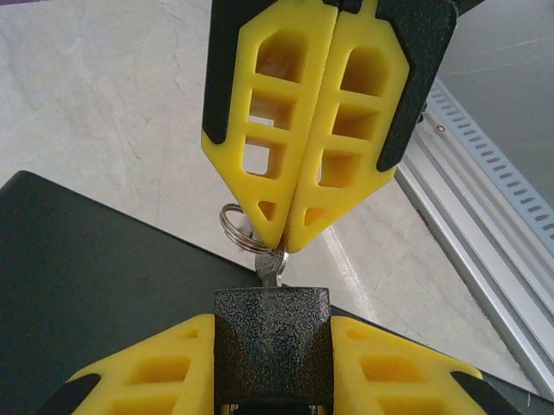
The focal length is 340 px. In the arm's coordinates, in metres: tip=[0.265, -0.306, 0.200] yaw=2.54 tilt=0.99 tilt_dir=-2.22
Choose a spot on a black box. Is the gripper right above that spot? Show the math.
Black box: at (273, 350)
Where the gripper would land: (275, 337)
Error right in the image ≈ -0.001 m
Error up in the image ≈ -0.006 m
Image right, in the arm's axes = (cos(yaw), sin(yaw)) = (cos(2.54), sin(2.54)) = (-0.824, 0.566)
Image up, in the arm's axes = (-sin(yaw), cos(yaw)) = (-0.566, -0.824)
Move = error right × image right + error up × image up = -0.001 × (-0.824, 0.566) + (-0.006) × (-0.566, -0.824) = (0.004, 0.004) m
Goal = tip + move = (0.265, -0.306) + (0.004, 0.004) = (0.269, -0.302) m
Length of the move = √(0.004² + 0.004²) = 0.006 m
Lined up (within 0.02 m)? 0.006 < 0.02, so yes
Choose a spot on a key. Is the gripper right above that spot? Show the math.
Key: at (273, 264)
Where the gripper would land: (275, 337)
Error right in the image ≈ 0.000 m
Error up in the image ≈ 0.022 m
Image right, in the arm's axes = (cos(yaw), sin(yaw)) = (cos(2.54), sin(2.54)) = (-0.824, 0.566)
Image up, in the arm's axes = (-sin(yaw), cos(yaw)) = (-0.566, -0.824)
Move = error right × image right + error up × image up = 0.000 × (-0.824, 0.566) + 0.022 × (-0.566, -0.824) = (-0.012, -0.018) m
Goal = tip + move = (0.265, -0.306) + (-0.012, -0.018) = (0.253, -0.324) m
Length of the move = √((-0.012)² + (-0.018)²) = 0.022 m
Lined up (within 0.02 m)? 0.022 ≥ 0.02, so no
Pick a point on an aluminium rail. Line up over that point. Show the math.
Aluminium rail: at (485, 217)
Where the gripper would land: (275, 337)
Error right in the image ≈ 0.228 m
Error up in the image ≈ 0.147 m
Image right, in the arm's axes = (cos(yaw), sin(yaw)) = (cos(2.54), sin(2.54)) = (-0.824, 0.566)
Image up, in the arm's axes = (-sin(yaw), cos(yaw)) = (-0.566, -0.824)
Move = error right × image right + error up × image up = 0.228 × (-0.824, 0.566) + 0.147 × (-0.566, -0.824) = (-0.271, 0.008) m
Goal = tip + move = (0.265, -0.306) + (-0.271, 0.008) = (-0.006, -0.298) m
Length of the move = √((-0.271)² + 0.008²) = 0.271 m
Lined up before the move (within 0.02 m)? 0.271 ≥ 0.02, so no
